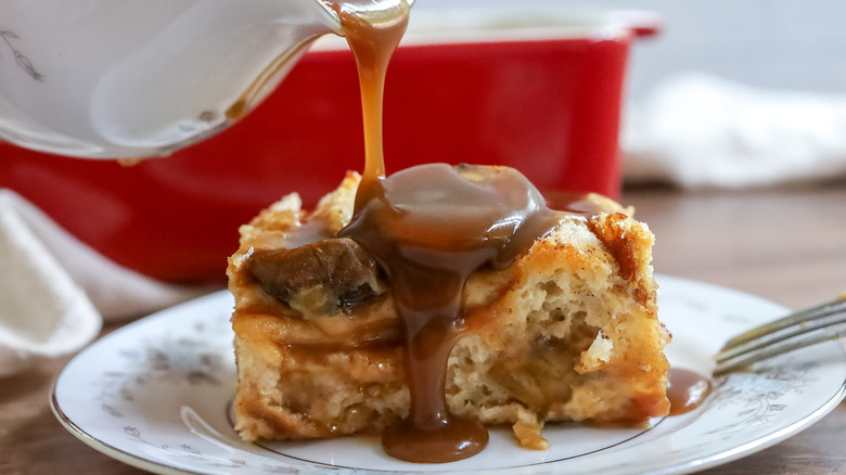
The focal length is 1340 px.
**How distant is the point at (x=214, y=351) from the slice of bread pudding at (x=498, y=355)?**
7.9 cm

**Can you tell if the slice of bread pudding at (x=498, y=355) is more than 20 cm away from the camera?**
yes

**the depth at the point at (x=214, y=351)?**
32.5 cm

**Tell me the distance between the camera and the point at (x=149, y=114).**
28.5 cm

